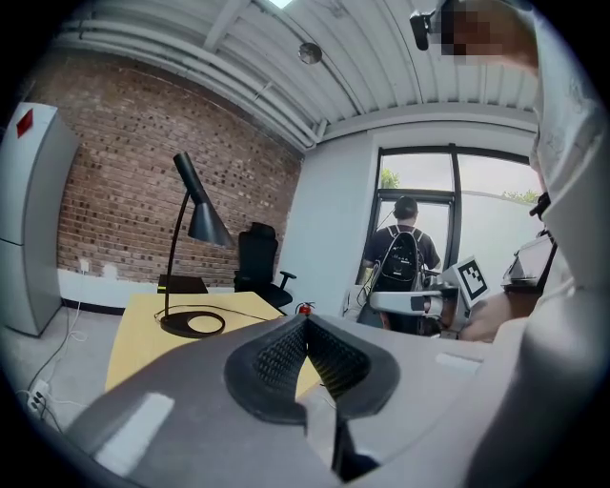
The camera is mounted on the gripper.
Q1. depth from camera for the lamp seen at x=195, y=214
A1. It's 336mm away.

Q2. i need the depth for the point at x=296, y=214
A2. Maybe 2100mm.

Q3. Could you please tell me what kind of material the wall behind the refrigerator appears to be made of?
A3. Exposed brick

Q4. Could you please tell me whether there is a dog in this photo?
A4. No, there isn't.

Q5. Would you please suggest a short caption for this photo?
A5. Gripper's view of a desk in an office

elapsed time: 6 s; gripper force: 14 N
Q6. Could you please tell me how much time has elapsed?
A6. The elapsed time is 6 seconds.

